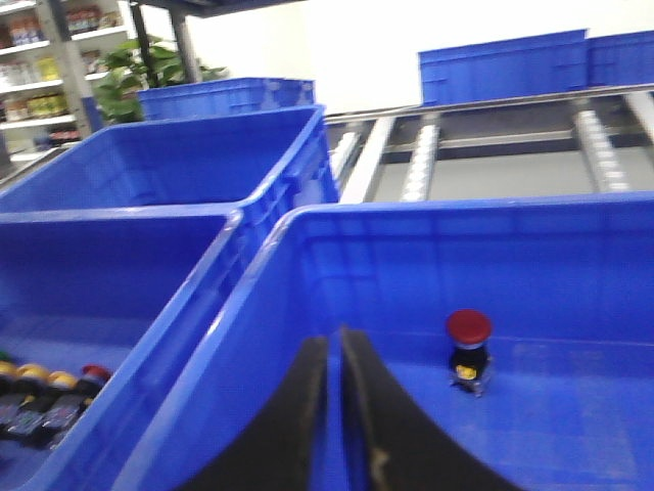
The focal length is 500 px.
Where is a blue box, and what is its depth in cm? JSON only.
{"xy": [232, 96], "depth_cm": 152.5}
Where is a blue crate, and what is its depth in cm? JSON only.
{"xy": [534, 65], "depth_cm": 127.3}
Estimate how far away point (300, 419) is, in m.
0.08
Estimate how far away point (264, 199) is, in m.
0.55
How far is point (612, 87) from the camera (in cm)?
97.8
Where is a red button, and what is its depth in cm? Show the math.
Pixel: (468, 326)
Edge pixels: (447, 326), (491, 326)
Apparent span = 491 - 447 = 44 px
Physical span: about 3.6 cm
Depth = focal length * physical span / apparent span = 500 * 3.6 / 44 = 40.9 cm
